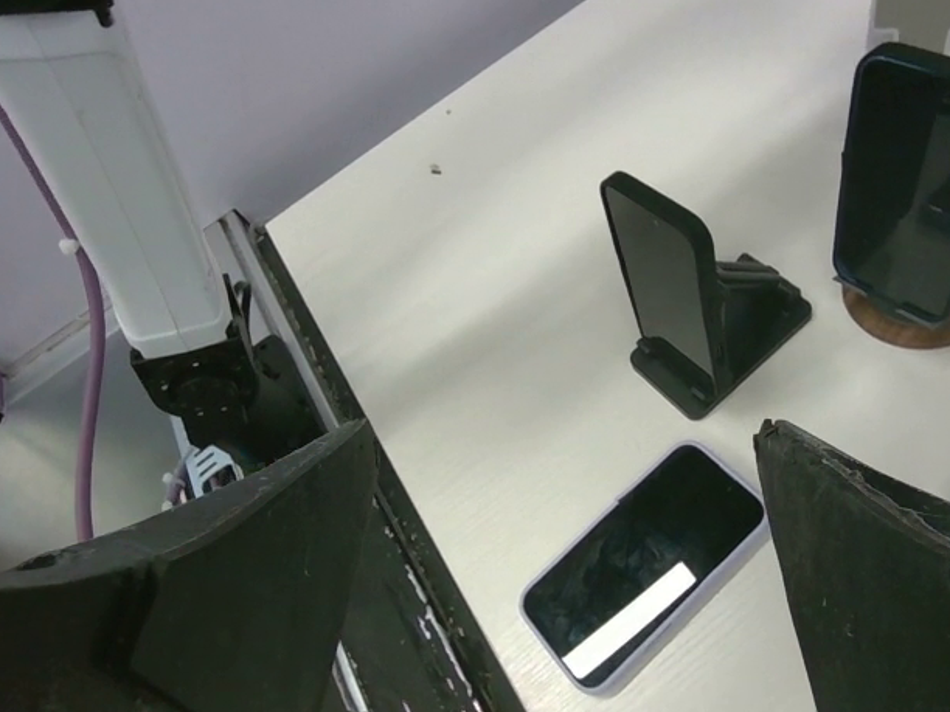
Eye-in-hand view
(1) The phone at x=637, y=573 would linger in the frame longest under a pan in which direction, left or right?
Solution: Right
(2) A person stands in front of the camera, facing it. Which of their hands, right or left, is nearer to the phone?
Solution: Left
